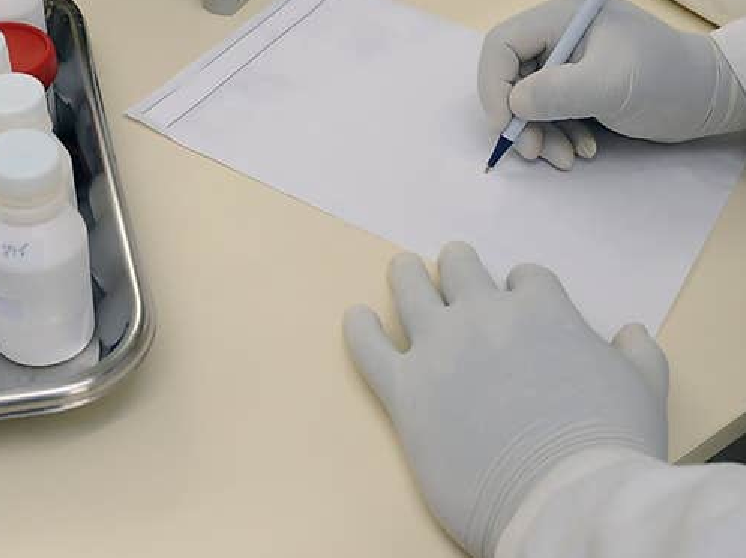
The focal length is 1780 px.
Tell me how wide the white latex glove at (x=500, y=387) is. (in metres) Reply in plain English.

Around 0.110 m, I'd say.

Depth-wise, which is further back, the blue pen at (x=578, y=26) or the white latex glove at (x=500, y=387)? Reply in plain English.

The blue pen is more distant.

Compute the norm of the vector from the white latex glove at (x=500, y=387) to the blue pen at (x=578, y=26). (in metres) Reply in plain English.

Just about 0.204 m.

